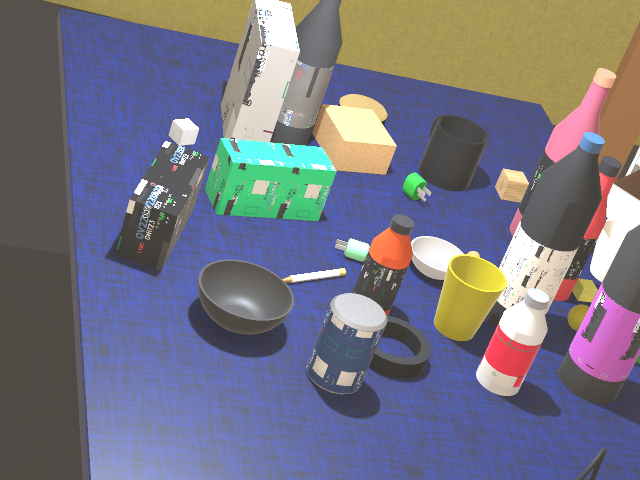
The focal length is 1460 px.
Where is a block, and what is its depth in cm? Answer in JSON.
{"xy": [511, 185], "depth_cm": 239.2}
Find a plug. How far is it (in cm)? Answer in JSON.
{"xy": [415, 187], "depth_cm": 229.0}
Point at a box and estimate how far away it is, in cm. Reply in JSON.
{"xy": [354, 139], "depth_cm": 229.5}
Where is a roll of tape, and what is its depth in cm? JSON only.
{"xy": [402, 364], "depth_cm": 188.9}
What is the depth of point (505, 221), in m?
2.35
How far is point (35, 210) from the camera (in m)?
3.51
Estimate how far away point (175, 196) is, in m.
1.93
